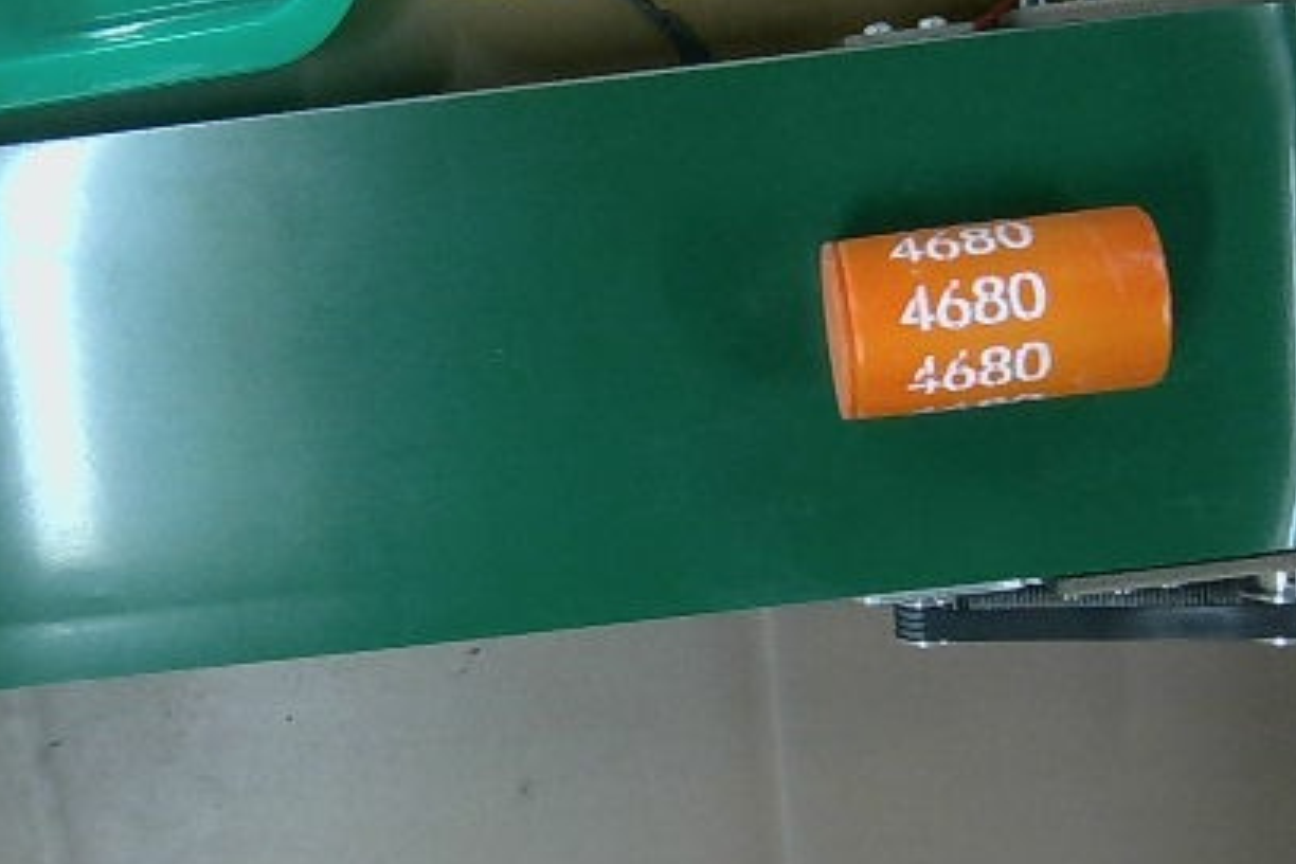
The orange cylinder at (x=1021, y=309) less wide than 8 centimetres? True or false?
True.
Next: overall length of the orange cylinder at (x=1021, y=309). I need it in cm. Roughly is fine.
9 centimetres.
what is distance of the orange cylinder at (x=1021, y=309) to the camera
I need it in cm. Roughly is fine.
37 centimetres.
